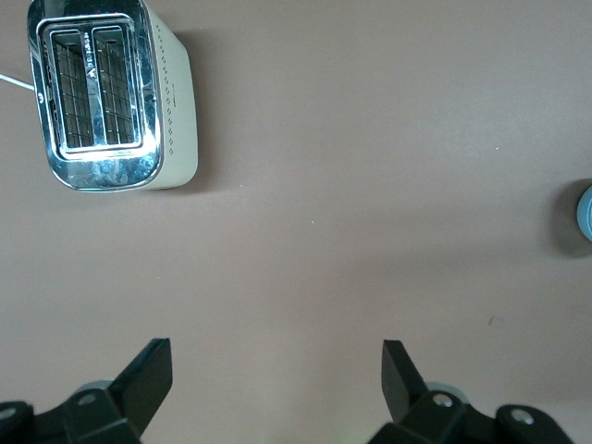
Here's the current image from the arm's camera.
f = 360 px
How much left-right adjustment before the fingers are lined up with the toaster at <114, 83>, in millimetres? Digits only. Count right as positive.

-229

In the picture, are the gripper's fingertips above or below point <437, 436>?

above

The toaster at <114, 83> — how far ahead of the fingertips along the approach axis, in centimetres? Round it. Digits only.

32

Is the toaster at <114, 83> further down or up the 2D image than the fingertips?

up

